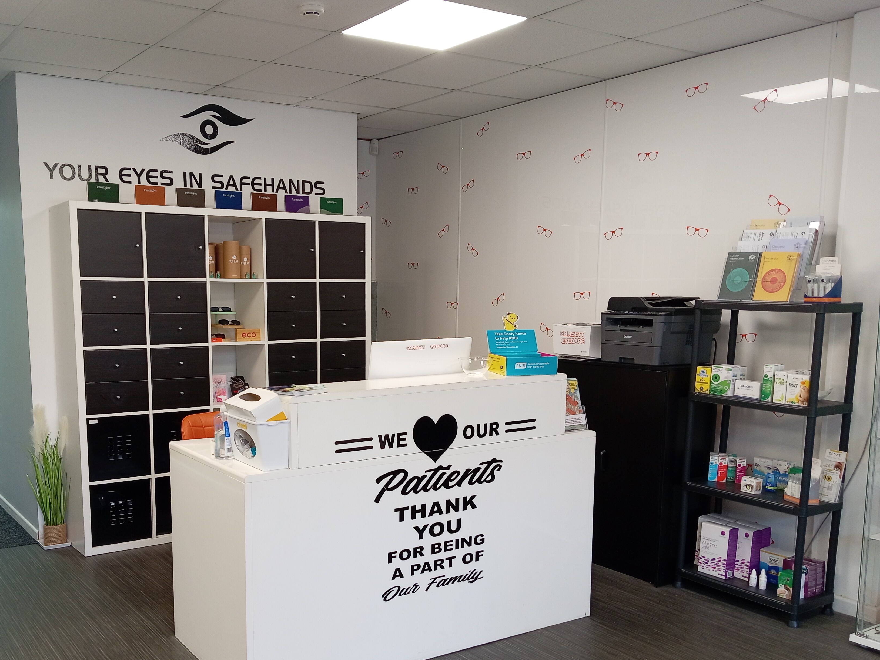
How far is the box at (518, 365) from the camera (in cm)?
353.3
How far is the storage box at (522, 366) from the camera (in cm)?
353.3
